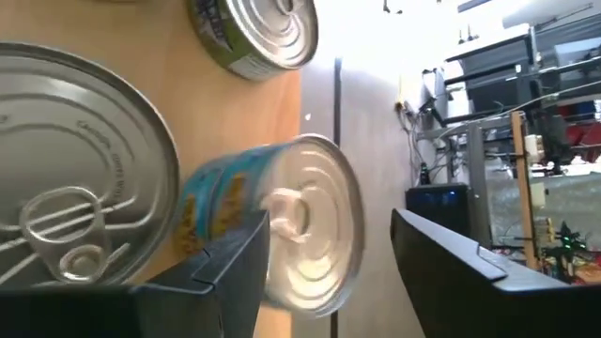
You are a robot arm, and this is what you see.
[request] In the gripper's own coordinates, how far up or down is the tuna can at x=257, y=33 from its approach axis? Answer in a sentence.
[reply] It's 0.068 m up.
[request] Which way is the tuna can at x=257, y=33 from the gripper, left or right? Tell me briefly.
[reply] My answer: left.
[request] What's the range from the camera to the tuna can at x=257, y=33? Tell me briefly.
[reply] Close to 0.174 m.
